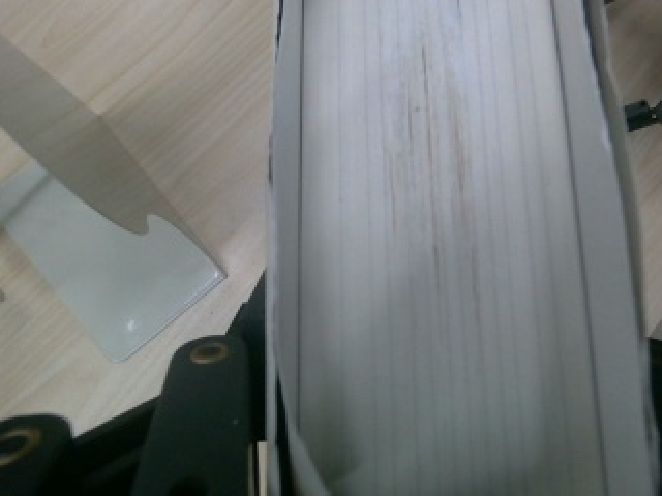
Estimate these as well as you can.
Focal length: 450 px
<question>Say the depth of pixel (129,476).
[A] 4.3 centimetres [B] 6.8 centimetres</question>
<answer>B</answer>
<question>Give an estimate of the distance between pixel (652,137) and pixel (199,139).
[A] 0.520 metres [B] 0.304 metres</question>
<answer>B</answer>
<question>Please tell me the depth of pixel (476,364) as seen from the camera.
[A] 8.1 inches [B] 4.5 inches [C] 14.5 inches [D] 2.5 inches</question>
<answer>D</answer>
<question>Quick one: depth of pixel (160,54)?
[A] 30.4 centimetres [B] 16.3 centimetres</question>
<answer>A</answer>
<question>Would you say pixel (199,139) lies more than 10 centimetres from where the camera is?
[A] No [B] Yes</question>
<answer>B</answer>
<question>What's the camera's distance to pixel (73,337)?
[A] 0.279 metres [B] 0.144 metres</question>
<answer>A</answer>
